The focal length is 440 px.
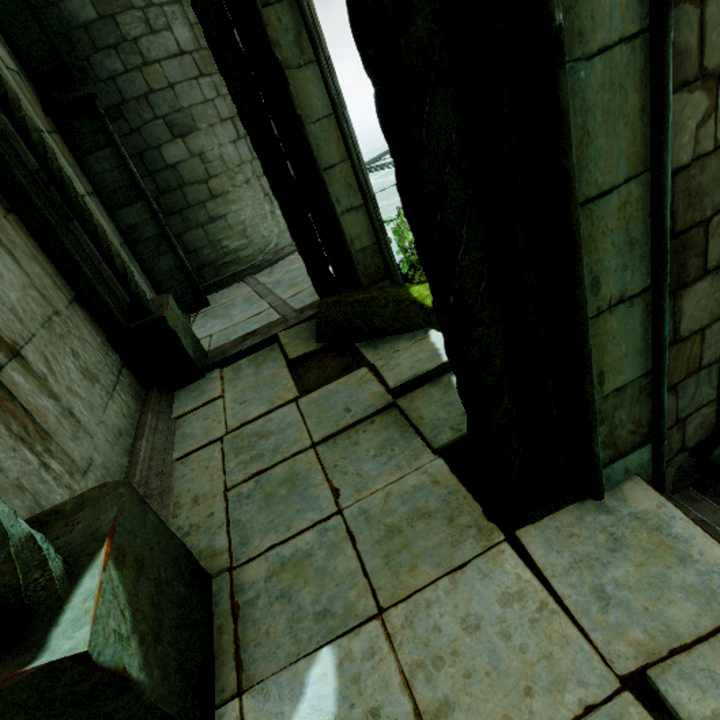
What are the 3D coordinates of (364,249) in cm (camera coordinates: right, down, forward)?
(6, -140, 557)

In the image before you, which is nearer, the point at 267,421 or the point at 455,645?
the point at 455,645

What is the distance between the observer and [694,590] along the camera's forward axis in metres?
1.91

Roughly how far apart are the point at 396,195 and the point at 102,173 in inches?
259

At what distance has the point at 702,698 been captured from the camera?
1.58 meters

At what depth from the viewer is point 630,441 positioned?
2340 millimetres

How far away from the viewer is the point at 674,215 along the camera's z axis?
6.22 feet

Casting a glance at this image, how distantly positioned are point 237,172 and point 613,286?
28.7ft

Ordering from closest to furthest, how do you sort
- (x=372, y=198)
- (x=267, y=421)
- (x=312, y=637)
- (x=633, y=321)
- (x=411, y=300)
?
(x=633, y=321)
(x=312, y=637)
(x=267, y=421)
(x=411, y=300)
(x=372, y=198)

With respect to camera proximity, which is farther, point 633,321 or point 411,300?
point 411,300

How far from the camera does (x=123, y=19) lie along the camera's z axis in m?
7.44

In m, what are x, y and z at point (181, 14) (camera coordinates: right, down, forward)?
(-3.17, -6.16, 7.89)

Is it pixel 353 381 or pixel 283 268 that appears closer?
pixel 353 381

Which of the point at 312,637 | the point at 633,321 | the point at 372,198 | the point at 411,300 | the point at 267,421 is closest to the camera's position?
the point at 633,321

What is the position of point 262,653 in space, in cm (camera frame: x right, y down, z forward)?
(-53, 160, 236)

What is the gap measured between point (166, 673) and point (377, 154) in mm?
19697

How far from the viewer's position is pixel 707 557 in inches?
78.7

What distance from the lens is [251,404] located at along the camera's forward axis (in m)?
4.56

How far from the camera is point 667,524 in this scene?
7.16 feet

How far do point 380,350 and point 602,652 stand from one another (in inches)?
129

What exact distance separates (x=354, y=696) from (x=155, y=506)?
2.36m

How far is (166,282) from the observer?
8.28 metres

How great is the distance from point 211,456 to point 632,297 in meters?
3.58
